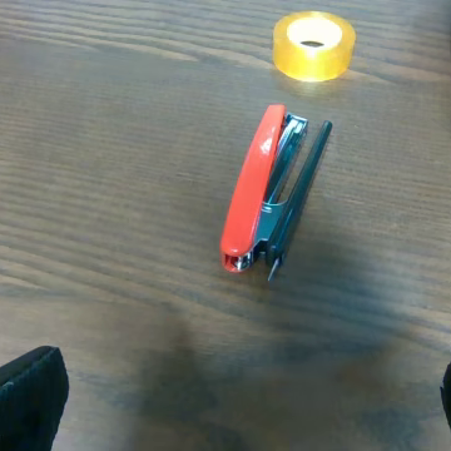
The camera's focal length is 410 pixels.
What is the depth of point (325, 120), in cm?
25.6
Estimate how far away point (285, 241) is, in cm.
20.4
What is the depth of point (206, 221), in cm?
21.8
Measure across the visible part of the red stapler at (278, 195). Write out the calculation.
True size ≈ 3.8 cm
Edge pixels: (237, 181), (303, 204)
Size in the image = sqrt((303 - 237)^2 + (204 - 181)^2) = 70 px
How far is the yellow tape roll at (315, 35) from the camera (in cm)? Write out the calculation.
True size ≈ 5.2 cm
Edge pixels: (273, 46), (352, 46)
Size in the image = 352 - 273 = 79 px
Depth = focal length * true size / size in the image = 410 * 5.2 / 79 = 27.0 cm
